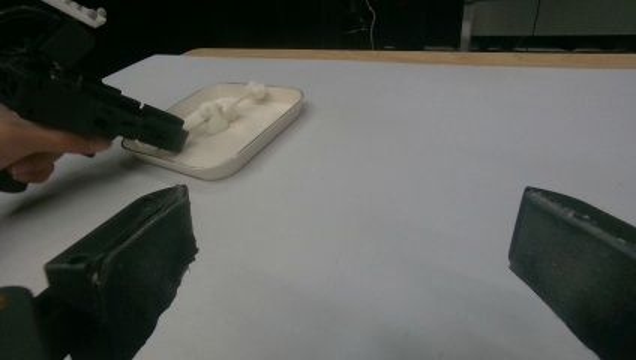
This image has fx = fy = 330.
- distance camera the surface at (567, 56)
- 0.387 metres
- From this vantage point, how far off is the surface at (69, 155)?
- 0.360 metres
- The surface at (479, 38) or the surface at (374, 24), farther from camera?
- The surface at (374, 24)
